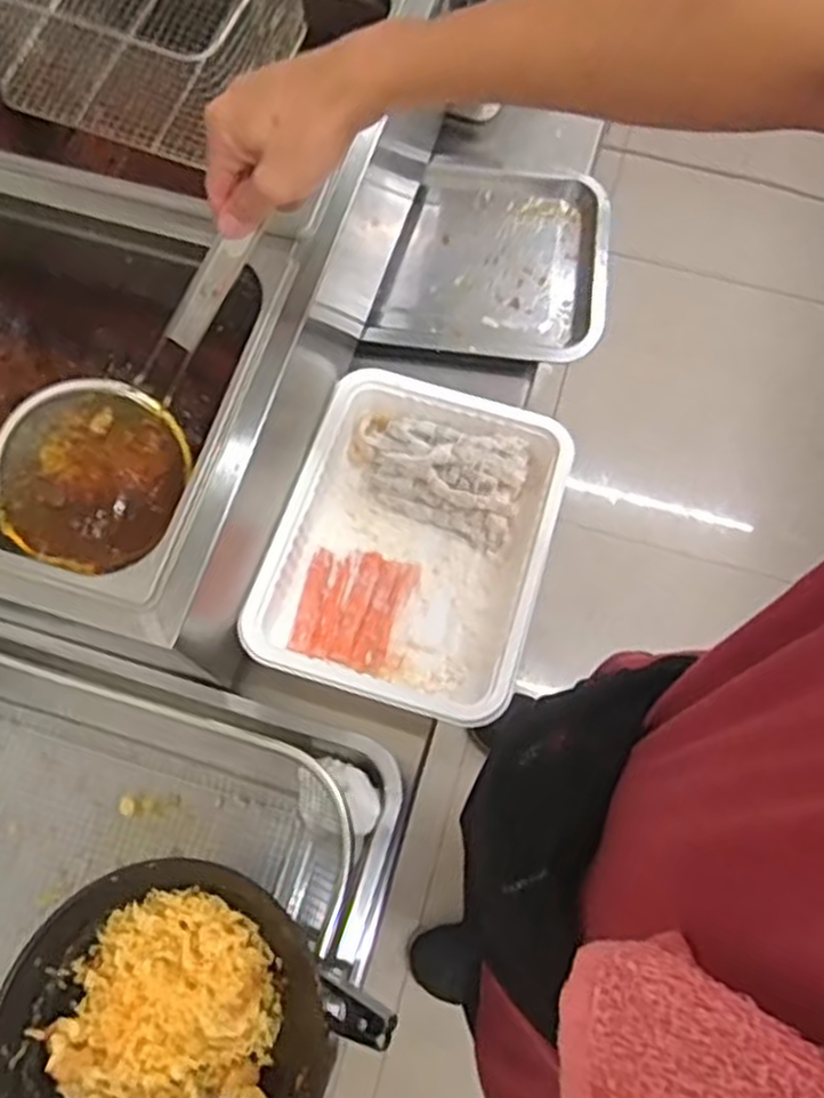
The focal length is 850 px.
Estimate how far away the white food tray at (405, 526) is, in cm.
65.8
